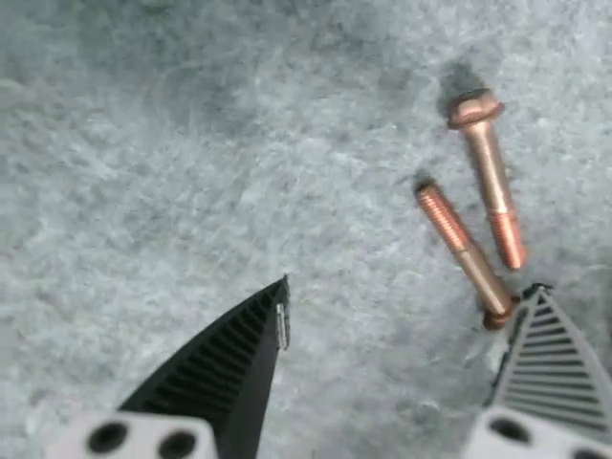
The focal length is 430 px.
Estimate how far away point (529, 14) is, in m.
0.164
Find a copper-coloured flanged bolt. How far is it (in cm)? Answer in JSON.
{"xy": [476, 107], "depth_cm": 15.5}
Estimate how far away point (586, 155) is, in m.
0.179
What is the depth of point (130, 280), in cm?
16.8
